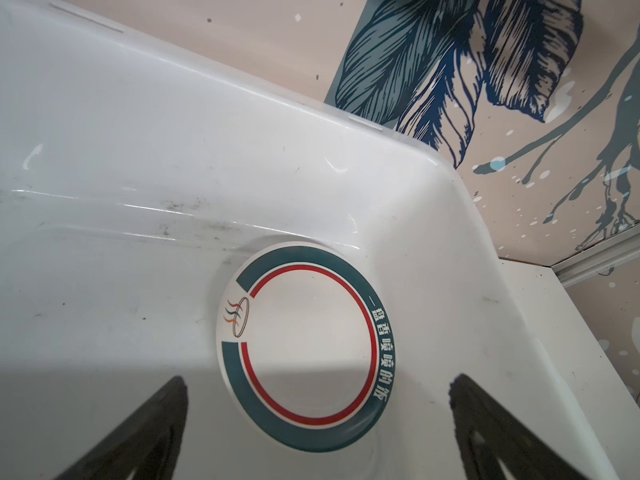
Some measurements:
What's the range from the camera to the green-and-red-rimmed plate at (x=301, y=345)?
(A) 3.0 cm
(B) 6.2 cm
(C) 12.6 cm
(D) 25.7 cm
(D)
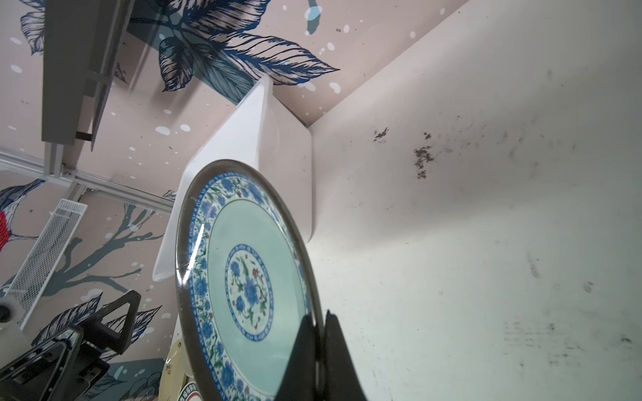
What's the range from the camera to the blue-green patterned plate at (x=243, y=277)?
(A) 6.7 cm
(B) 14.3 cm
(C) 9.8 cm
(B)
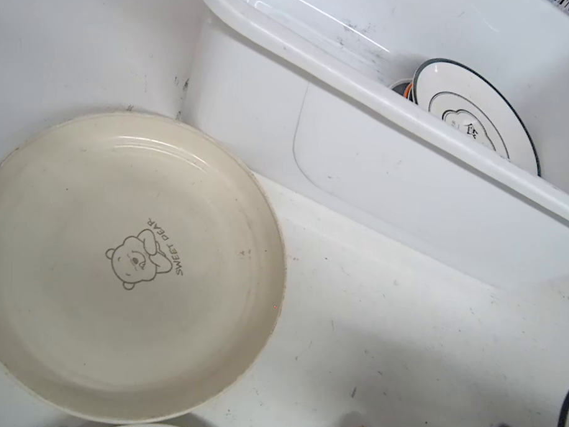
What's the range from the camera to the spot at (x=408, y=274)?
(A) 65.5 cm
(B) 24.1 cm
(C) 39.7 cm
(C)
